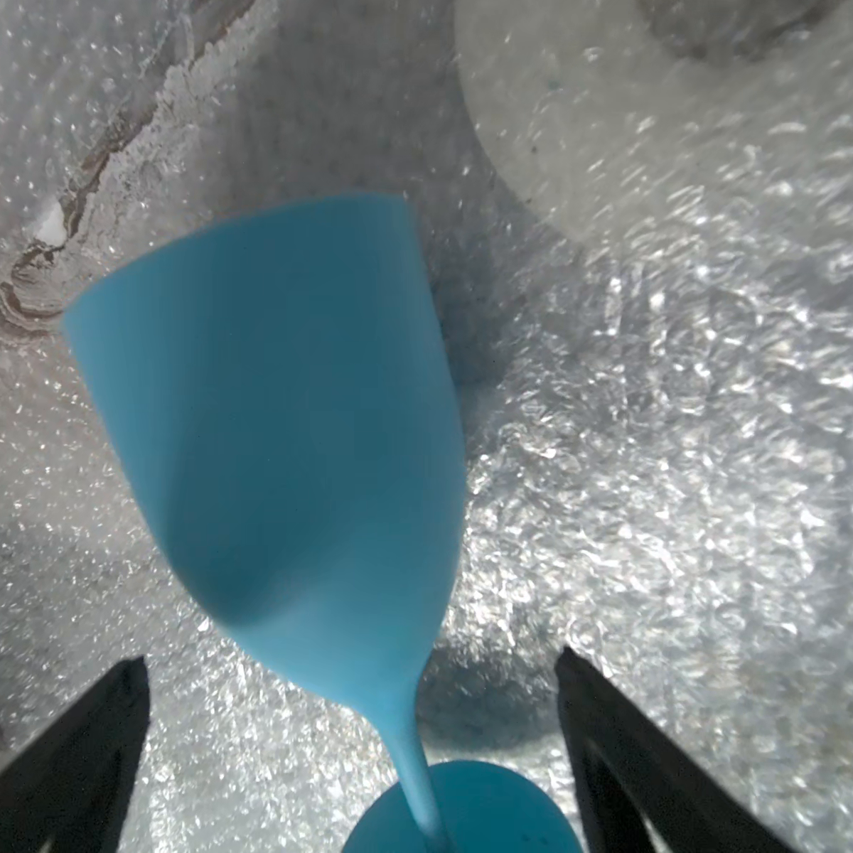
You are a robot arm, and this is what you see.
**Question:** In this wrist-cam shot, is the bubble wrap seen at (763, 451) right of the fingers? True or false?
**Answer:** true

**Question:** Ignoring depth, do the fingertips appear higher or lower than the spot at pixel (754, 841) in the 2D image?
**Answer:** higher

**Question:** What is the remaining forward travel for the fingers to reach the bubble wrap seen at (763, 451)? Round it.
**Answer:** 5 centimeters

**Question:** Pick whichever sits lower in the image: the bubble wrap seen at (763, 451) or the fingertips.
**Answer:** the fingertips

